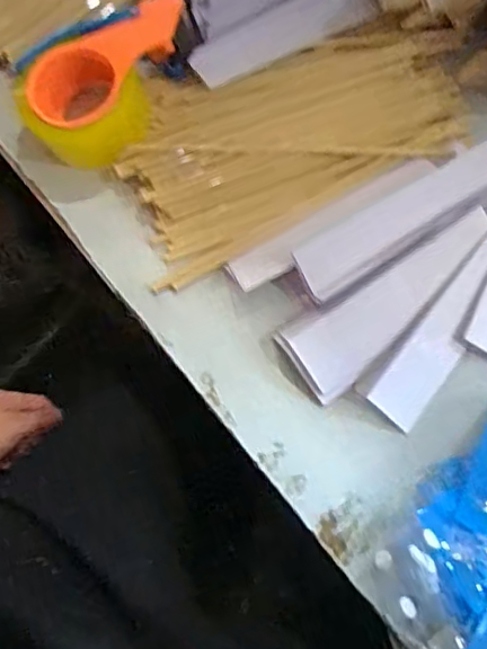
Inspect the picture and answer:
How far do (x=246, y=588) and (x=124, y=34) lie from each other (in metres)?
0.46

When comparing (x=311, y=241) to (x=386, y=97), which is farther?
(x=386, y=97)

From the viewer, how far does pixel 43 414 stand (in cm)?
63.8

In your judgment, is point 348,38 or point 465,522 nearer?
point 465,522

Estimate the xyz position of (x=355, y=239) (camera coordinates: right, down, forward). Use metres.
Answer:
(0.089, -0.069, 0.515)

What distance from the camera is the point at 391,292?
1.669 feet

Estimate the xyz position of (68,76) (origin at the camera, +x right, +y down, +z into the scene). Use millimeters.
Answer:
(-153, -219, 570)

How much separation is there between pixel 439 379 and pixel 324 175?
0.19 metres

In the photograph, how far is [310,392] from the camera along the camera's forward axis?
513 mm

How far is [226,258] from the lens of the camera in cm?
54.8

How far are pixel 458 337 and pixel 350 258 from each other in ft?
0.33

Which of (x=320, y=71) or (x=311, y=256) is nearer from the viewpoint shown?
(x=311, y=256)

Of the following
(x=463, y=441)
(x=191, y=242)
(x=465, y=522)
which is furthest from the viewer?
(x=191, y=242)

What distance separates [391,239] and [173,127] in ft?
0.71

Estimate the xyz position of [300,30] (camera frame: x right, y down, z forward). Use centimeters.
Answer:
(5.5, -28.4, 61.3)

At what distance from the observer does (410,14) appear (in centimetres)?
57.8

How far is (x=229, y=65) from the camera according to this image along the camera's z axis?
604mm

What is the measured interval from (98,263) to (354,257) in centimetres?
21.4

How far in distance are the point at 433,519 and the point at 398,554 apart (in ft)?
0.13

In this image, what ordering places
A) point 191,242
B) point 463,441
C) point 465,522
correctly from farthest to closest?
point 191,242
point 463,441
point 465,522

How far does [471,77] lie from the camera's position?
56.3cm

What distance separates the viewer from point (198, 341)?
21.05 inches

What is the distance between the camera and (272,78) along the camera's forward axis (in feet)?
1.89
